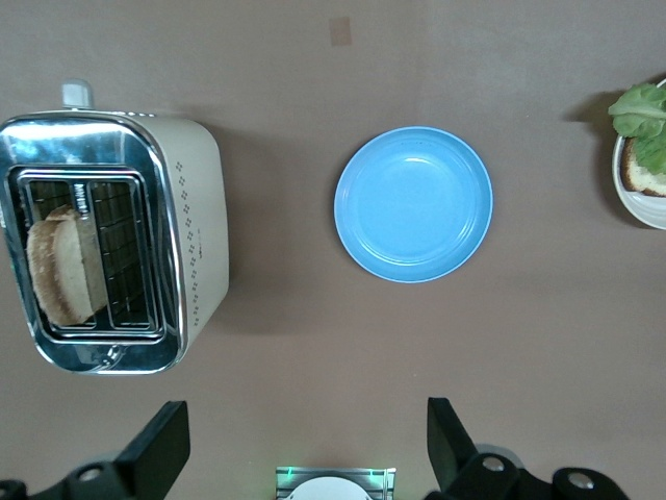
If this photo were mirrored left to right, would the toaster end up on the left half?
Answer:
no
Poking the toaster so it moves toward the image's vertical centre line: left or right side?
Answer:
left
